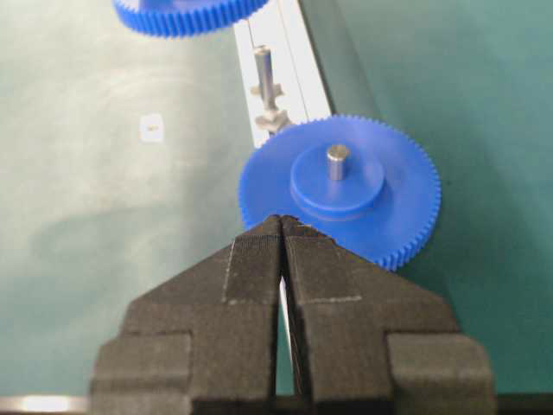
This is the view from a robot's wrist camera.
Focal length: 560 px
what depth is the spot at pixel 436,83 at
It's roughly 46.6 centimeters from the lens.

Tell me how far it is between the spot at pixel 347,67 and the spot at pixel 449,240.
About 19.3 centimeters.

Let me check the distance from the spot at pixel 436,83 to the spot at pixel 354,156.
About 16.7 centimeters.

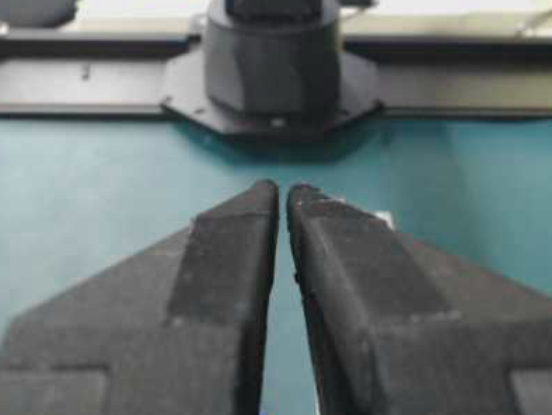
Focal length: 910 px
what depth is the spot at pixel 433,369 at
It's roughly 8.3 centimeters from the lens.

Tell me how far it is between the spot at pixel 482,2 and the spot at pixel 433,369.
About 113.5 centimeters.

Let me check the distance from the spot at pixel 25,262 to the spot at pixel 170,133.
About 21.5 centimeters.

